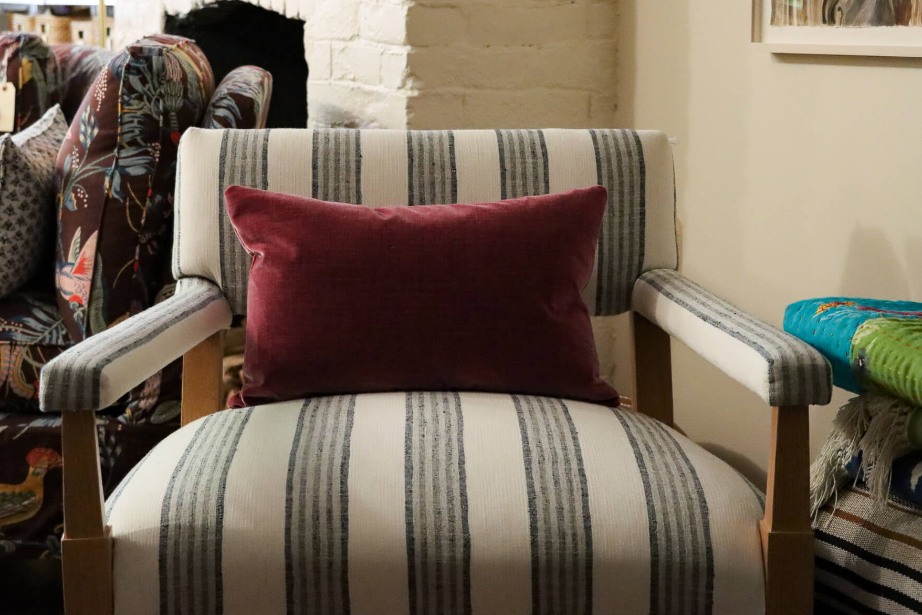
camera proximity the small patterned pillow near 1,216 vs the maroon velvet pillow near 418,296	The maroon velvet pillow.
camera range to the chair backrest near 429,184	7 ft.
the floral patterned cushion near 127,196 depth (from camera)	7 ft.
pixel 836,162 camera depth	7 ft.
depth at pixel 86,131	8 ft.
